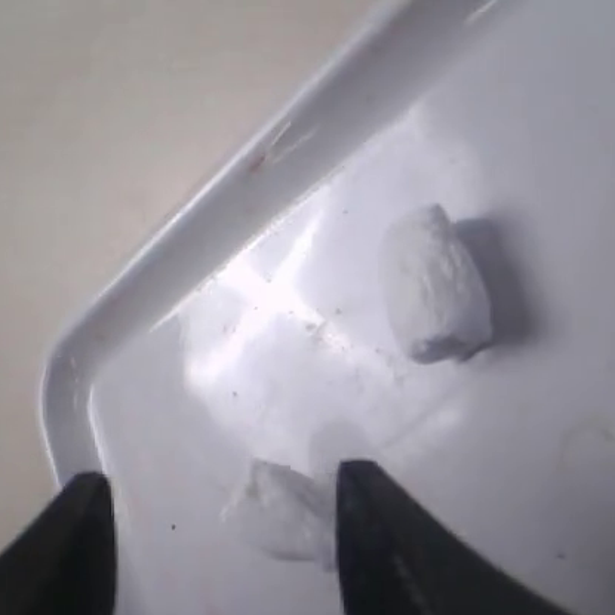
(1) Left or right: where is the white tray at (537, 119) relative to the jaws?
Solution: right
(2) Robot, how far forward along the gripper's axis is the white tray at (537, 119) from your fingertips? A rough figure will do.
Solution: 0.04 m
